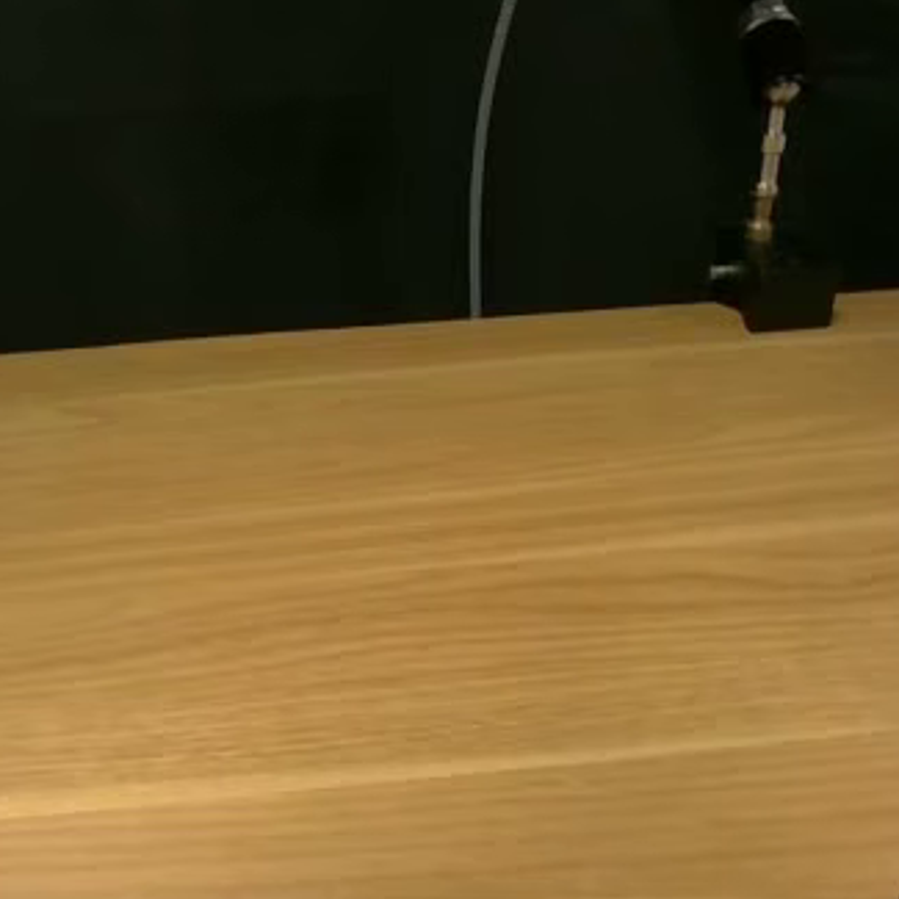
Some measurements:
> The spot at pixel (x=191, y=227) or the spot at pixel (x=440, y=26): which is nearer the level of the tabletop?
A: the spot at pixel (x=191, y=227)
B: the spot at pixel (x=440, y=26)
A
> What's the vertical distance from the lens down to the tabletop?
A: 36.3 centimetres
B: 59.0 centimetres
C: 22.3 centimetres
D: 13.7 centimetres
C
